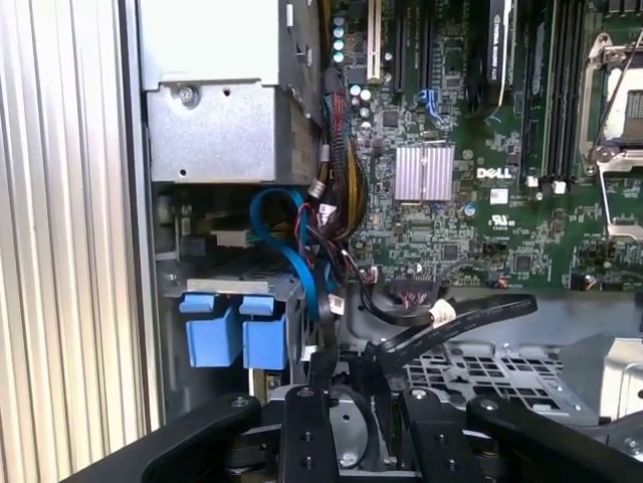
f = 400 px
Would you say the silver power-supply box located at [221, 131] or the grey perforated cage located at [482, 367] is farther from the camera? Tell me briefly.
That would be the grey perforated cage.
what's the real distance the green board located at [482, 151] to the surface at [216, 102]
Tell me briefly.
Approximately 214 millimeters.
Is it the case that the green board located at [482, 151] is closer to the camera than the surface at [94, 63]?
yes
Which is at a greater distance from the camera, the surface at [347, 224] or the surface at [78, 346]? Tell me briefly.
The surface at [78, 346].
